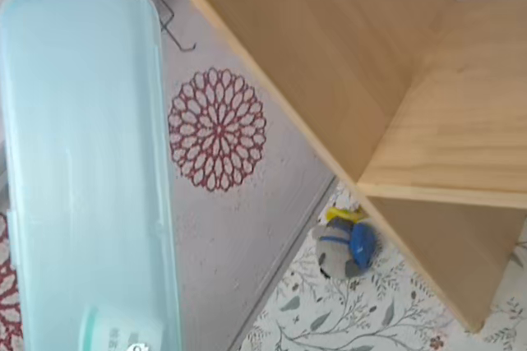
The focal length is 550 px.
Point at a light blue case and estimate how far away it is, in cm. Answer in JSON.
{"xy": [75, 26], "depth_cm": 25.2}
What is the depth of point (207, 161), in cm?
81.4
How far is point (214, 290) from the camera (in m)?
0.830
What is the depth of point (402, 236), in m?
0.462
